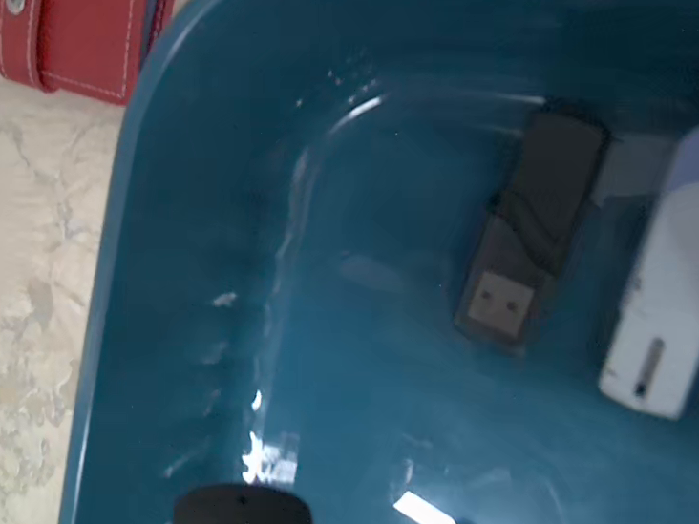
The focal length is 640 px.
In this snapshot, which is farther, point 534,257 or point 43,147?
point 43,147

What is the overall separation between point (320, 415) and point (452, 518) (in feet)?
0.143

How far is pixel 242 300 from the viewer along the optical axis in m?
0.186

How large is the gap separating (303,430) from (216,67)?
102 mm

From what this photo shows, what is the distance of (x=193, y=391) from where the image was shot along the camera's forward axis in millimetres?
176

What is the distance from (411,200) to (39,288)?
15.3 centimetres

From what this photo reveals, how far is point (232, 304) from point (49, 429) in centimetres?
11.3

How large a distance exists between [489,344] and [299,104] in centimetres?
7.9

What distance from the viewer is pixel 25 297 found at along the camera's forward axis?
0.242m

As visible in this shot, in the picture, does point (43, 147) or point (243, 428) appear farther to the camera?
point (43, 147)

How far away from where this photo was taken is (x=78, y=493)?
14.5 cm

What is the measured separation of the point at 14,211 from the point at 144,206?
134 mm

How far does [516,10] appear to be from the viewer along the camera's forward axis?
132 millimetres

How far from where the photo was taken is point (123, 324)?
145mm

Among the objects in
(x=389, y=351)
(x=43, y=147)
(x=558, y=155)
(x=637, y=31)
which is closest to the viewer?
(x=637, y=31)

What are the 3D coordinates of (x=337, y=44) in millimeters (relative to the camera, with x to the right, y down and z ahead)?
(-5, -52, 166)

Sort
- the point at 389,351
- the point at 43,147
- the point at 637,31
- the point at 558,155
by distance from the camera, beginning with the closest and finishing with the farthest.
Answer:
the point at 637,31
the point at 558,155
the point at 389,351
the point at 43,147

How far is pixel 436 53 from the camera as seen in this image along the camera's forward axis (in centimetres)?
16.8

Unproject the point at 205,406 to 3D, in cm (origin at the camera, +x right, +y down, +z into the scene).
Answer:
(-4.3, 3.9, 18.3)

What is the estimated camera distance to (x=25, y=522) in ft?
0.804

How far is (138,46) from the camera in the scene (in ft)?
0.659

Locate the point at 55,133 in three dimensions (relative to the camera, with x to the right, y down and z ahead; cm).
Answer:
(-11.4, -4.7, 23.4)

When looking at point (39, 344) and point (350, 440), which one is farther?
point (39, 344)
